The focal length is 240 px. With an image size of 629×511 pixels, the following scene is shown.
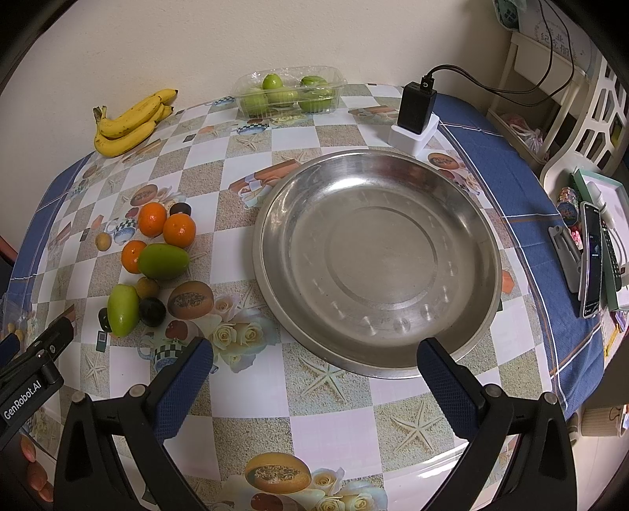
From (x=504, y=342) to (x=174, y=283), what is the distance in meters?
0.342

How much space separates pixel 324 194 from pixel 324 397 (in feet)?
0.653

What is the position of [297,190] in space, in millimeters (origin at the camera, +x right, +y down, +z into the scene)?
(-16, -81, 236)

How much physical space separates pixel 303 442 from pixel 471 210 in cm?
27.4

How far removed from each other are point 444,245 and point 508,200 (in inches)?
6.80

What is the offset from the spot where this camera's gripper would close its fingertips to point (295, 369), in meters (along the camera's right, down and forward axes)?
(-0.016, 0.043, 0.053)

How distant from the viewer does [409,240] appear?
0.760 feet

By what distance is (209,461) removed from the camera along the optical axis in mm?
143

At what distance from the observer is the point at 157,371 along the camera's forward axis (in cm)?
17.8

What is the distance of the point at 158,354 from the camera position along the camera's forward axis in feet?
0.605

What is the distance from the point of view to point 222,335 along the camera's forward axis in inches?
7.64

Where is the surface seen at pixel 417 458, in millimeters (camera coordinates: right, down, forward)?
(86, 155, 140)

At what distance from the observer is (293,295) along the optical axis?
201 mm

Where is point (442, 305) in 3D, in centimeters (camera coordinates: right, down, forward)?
(12.1, 3.3, 20.1)

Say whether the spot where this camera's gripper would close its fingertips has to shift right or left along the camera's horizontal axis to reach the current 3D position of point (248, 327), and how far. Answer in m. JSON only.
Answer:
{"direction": "left", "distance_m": 0.057}

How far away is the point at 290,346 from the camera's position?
0.191 metres

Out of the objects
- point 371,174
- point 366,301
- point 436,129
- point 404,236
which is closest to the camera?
point 366,301

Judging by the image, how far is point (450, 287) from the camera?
0.207 metres

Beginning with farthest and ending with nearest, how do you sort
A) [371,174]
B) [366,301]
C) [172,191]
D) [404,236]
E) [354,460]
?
[172,191] > [371,174] > [404,236] > [366,301] > [354,460]

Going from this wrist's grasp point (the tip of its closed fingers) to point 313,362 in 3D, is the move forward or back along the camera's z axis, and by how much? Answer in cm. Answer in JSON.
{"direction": "forward", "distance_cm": 5.5}

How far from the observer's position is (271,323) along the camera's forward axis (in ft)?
0.654

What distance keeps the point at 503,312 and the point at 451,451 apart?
148mm

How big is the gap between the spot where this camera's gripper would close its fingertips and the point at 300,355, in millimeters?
67

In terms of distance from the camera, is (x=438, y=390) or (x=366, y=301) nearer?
(x=438, y=390)

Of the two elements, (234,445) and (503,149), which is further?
(503,149)

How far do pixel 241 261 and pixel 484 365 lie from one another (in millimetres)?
257

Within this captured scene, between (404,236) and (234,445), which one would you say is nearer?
(234,445)
